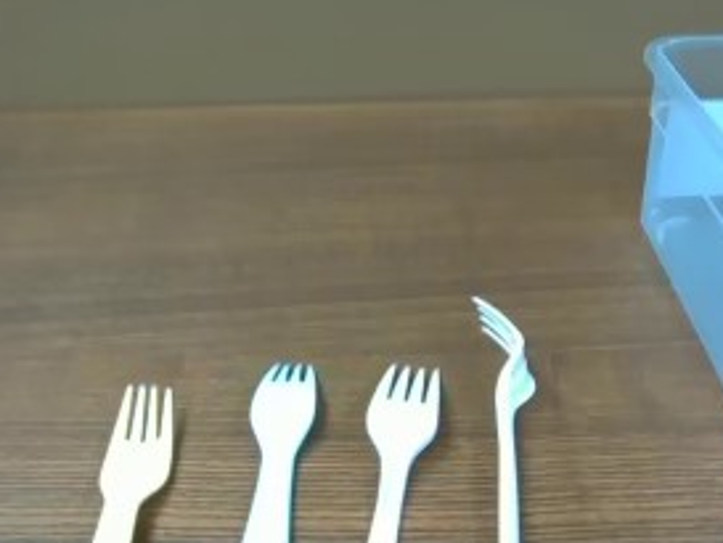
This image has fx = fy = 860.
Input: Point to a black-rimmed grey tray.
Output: I can't see the black-rimmed grey tray here.
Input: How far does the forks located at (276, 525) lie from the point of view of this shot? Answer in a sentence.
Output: I'd estimate 0.306 metres.
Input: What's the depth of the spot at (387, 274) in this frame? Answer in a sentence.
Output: That's 0.439 metres.
